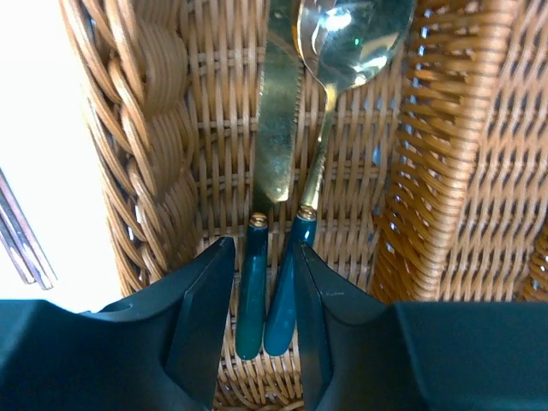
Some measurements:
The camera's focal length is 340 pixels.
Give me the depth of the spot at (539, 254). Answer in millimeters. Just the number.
170
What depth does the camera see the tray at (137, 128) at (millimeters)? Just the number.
89
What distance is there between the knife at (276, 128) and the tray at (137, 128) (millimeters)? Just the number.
64
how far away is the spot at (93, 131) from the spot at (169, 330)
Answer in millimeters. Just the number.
56
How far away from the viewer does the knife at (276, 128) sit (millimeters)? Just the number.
140
